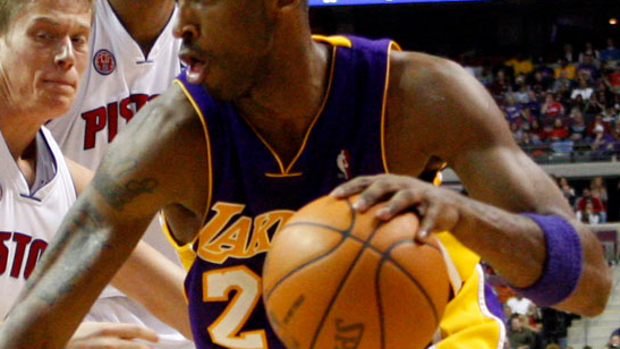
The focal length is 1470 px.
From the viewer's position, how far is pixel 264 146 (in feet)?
9.48

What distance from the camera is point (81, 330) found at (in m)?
3.00

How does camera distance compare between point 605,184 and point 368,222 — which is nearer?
point 368,222

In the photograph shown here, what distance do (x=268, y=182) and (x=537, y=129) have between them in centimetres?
2410

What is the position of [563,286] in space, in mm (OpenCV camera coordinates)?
(431, 190, 2487)

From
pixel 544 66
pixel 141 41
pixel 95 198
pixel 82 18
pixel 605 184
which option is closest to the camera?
pixel 95 198

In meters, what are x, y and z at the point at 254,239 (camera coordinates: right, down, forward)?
(-0.11, 0.13, 2.93)

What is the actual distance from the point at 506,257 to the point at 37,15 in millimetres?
1768

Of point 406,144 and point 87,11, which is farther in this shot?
point 87,11

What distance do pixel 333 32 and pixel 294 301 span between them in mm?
28192

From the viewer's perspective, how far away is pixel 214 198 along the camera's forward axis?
2.90 meters

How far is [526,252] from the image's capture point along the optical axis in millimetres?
2442

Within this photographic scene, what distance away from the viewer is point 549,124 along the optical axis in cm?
2662

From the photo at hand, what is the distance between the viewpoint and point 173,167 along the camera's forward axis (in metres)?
2.83

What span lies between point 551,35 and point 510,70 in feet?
4.51

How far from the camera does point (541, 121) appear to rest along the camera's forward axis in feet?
87.9

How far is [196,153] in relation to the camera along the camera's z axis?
113 inches

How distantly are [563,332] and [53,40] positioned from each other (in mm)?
16289

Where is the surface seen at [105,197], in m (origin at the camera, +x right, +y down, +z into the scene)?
(-0.39, 0.04, 2.79)

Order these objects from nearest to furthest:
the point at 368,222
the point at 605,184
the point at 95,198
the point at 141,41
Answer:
the point at 368,222 < the point at 95,198 < the point at 141,41 < the point at 605,184

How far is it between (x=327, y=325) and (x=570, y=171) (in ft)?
75.1

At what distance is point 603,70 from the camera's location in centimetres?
2819

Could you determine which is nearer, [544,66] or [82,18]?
[82,18]
